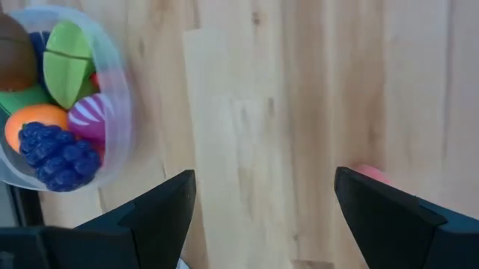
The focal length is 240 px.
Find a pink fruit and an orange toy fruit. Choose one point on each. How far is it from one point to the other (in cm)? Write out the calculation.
Pink fruit: at (87, 112), depth ≈ 20.5 cm
Orange toy fruit: at (47, 114), depth ≈ 21.4 cm
Offset across the image ≈ 4.2 cm
Depth offset = 21.4 - 20.5 = 0.9 cm
Straight-line distance = √(offset across the image² + depth offset²) = √(4.2² + 0.9²) = 4.3 cm
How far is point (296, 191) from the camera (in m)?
0.229
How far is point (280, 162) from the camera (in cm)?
22.9
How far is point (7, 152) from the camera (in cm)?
26.3
